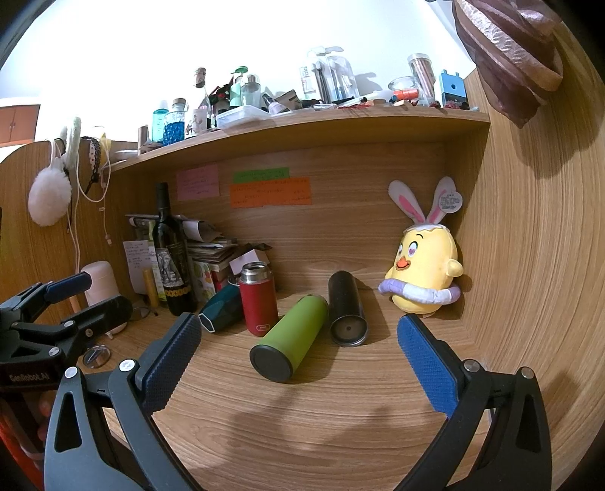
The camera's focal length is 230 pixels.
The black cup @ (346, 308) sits 355 millimetres from the camera.
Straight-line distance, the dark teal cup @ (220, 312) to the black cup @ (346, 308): 222 millimetres.
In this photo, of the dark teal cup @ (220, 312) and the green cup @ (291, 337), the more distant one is the dark teal cup.
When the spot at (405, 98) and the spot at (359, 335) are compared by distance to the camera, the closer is the spot at (405, 98).
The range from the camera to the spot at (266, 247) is 558 millimetres.
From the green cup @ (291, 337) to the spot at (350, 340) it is 113 millimetres.
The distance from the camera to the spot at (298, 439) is 190 millimetres.
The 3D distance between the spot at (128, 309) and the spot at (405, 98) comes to 408 millimetres.
